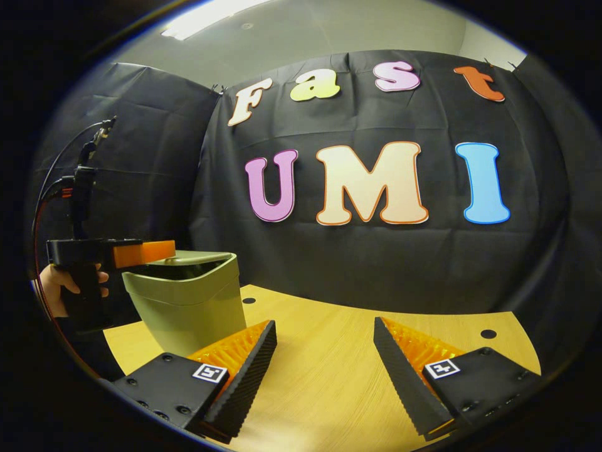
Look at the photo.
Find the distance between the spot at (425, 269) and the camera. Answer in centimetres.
52.5 centimeters
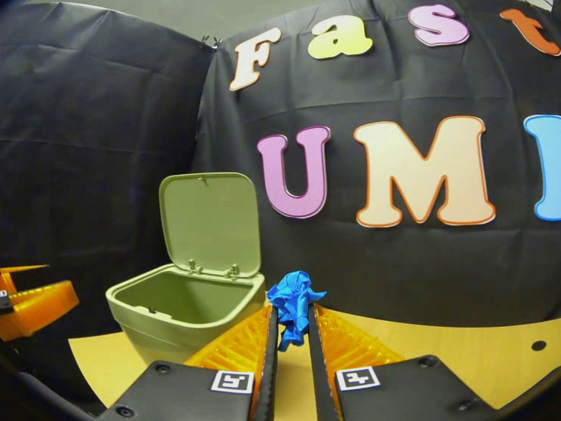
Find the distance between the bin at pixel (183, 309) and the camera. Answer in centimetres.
43.7 centimeters
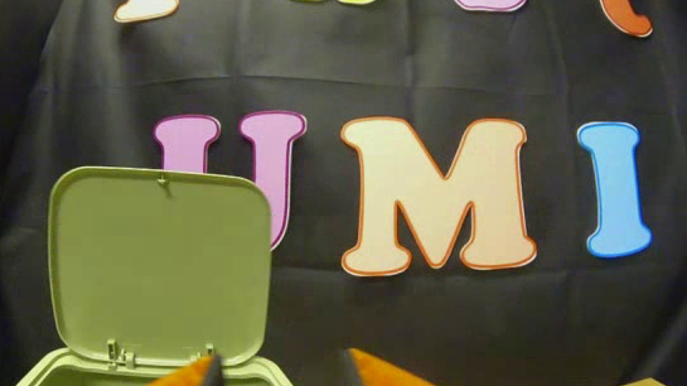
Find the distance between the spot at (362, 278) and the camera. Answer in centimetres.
66.1 centimeters
